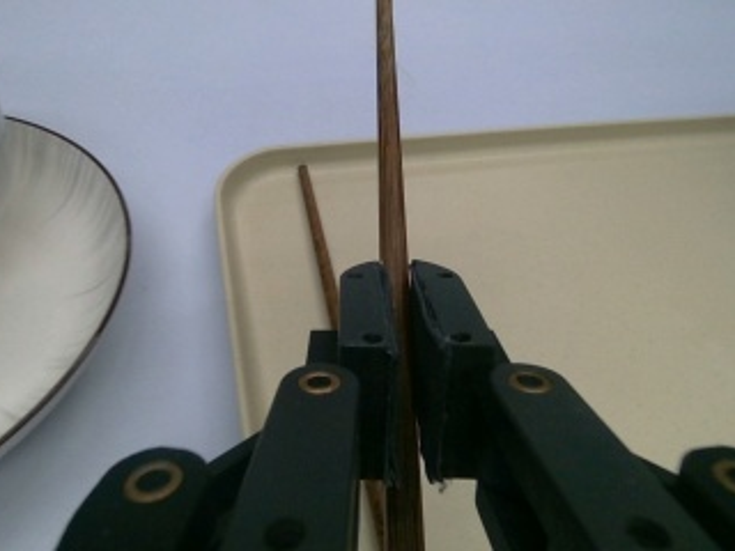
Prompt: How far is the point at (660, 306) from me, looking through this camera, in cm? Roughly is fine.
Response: 22

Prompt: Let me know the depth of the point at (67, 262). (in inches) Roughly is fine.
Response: 7

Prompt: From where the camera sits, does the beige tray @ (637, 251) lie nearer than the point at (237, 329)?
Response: no

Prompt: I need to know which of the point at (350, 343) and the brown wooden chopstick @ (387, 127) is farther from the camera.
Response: brown wooden chopstick @ (387, 127)

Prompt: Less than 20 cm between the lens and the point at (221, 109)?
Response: no

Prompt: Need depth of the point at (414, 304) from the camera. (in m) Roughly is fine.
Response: 0.09

